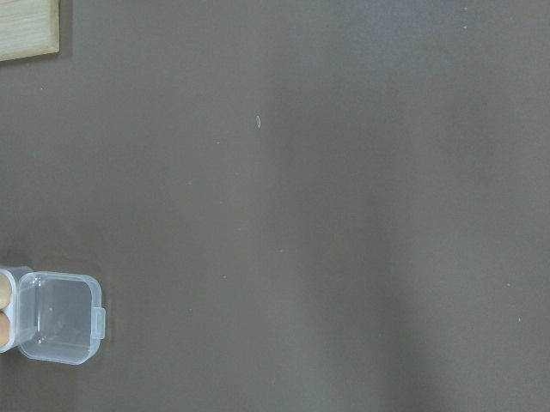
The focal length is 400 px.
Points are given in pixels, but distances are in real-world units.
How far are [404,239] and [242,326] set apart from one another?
0.632 feet

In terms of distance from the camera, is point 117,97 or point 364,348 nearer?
point 364,348

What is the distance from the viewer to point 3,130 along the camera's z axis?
1.702 ft

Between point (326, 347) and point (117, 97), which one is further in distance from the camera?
point (117, 97)

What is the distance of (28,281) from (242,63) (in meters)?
0.36

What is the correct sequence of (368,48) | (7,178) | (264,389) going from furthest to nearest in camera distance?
(7,178), (264,389), (368,48)

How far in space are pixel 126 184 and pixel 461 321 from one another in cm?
38.6

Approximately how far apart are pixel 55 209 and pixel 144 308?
172 millimetres

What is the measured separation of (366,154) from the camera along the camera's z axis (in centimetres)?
39.3

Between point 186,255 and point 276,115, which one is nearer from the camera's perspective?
point 276,115

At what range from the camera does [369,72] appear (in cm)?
39.2

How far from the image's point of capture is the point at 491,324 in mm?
363

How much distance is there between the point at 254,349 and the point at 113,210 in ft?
0.76

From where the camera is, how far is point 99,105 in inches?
18.81

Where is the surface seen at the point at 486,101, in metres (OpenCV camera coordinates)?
(0.193, -0.095, 0.363)

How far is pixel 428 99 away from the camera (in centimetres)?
37.7

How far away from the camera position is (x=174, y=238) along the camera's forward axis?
0.45 meters

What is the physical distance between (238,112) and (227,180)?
74 mm

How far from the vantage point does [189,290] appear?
1.463ft

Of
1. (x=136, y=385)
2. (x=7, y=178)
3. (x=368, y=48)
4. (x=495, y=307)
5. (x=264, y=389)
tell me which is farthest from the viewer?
(x=7, y=178)

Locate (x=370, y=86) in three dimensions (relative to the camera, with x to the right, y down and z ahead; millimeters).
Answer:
(93, -117, 392)

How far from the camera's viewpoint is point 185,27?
1.462 feet

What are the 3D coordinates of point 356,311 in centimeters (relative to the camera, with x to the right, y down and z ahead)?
(8.0, 10.6, 39.6)
